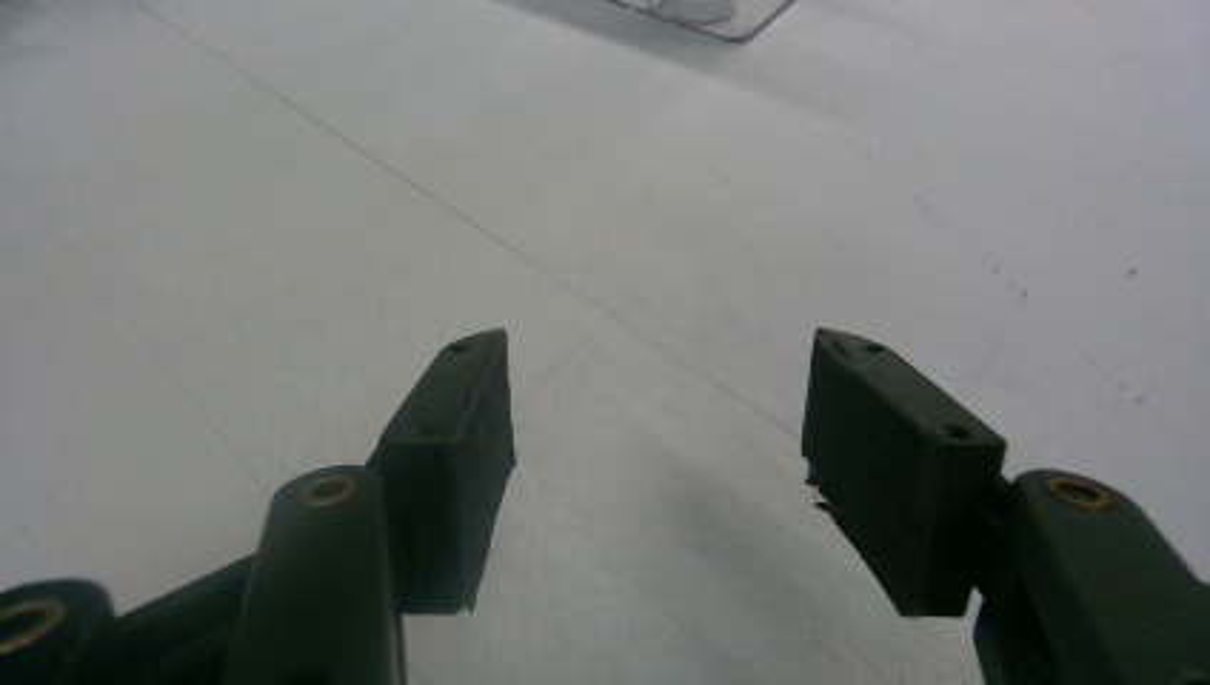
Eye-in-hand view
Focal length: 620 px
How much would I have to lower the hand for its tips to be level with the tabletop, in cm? about 4.6 cm
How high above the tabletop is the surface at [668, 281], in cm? about 0.0 cm
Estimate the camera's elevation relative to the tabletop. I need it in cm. about 14.5 cm
